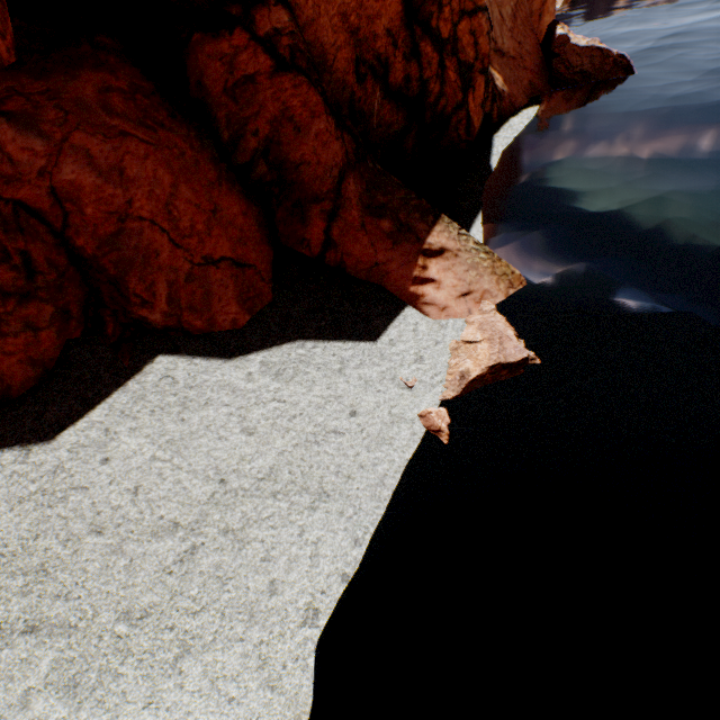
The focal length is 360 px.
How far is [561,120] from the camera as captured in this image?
19.2m

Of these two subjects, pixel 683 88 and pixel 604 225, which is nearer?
pixel 604 225

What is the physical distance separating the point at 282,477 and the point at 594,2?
195 ft

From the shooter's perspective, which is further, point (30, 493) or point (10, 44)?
point (10, 44)

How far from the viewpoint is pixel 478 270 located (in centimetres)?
1095

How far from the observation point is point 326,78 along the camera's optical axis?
12.2 m

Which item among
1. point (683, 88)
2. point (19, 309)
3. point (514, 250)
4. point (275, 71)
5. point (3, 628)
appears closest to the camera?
point (3, 628)

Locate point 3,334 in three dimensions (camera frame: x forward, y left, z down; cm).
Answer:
(736, 728, -52)

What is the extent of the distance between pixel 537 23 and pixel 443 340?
3384 cm

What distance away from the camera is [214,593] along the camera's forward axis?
6.18 metres

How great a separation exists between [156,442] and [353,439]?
13.4 ft

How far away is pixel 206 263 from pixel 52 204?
131 inches

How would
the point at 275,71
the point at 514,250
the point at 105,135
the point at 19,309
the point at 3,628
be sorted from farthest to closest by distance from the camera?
1. the point at 514,250
2. the point at 275,71
3. the point at 105,135
4. the point at 19,309
5. the point at 3,628

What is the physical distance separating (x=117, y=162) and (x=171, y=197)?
126 cm

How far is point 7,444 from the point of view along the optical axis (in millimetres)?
7102

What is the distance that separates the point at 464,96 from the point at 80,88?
14406mm

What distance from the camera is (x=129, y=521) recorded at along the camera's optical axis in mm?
6613

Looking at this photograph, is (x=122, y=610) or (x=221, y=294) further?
(x=221, y=294)

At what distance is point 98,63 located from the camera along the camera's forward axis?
370 inches

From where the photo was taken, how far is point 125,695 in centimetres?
535

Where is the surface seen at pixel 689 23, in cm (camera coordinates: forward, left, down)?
(2811, -2569, -2631)

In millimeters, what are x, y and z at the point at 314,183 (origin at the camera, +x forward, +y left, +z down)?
(10617, 1344, -5192)

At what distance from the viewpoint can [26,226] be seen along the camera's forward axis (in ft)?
25.1
